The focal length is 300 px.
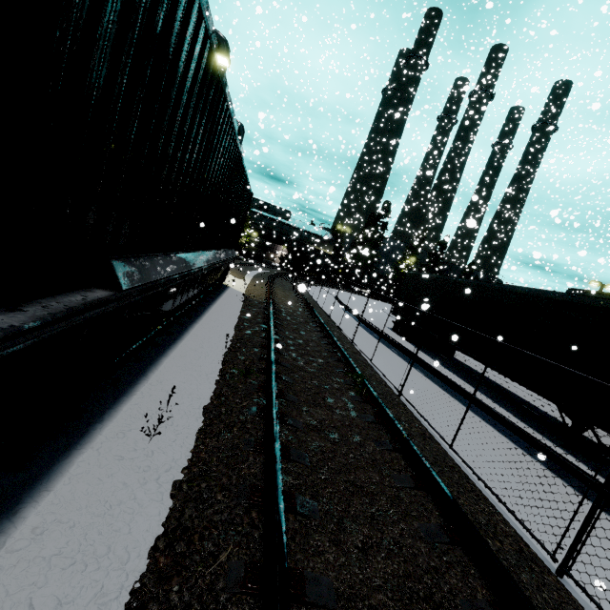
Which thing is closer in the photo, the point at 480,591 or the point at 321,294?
the point at 480,591

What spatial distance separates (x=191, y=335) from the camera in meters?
6.12

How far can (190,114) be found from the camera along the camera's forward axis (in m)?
3.32

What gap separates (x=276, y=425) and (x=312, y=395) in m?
1.83

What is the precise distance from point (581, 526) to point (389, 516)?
2.12m

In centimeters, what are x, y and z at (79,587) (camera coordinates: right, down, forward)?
(-132, 165, 179)

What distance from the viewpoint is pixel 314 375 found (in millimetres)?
6477

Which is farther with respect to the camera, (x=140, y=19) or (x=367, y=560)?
(x=367, y=560)

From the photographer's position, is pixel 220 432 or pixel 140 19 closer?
pixel 140 19

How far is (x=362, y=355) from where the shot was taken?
10016 mm

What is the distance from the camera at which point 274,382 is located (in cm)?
488

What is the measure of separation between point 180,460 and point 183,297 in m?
3.19

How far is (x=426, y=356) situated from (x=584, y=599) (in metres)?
10.4

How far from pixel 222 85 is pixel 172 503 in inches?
192

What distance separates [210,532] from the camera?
2.38m

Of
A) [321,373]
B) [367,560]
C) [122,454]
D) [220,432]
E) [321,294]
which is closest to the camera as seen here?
[367,560]

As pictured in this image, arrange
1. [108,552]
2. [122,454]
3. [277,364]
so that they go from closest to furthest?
[108,552]
[122,454]
[277,364]

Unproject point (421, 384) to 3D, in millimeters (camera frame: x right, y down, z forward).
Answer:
(4011, 2734, 10477)

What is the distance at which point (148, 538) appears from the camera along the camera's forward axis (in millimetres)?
2217

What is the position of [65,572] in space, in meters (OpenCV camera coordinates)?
(-1.44, 1.61, 1.83)

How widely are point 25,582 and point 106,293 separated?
179 cm

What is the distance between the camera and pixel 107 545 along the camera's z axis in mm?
2062

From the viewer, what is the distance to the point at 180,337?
583 cm
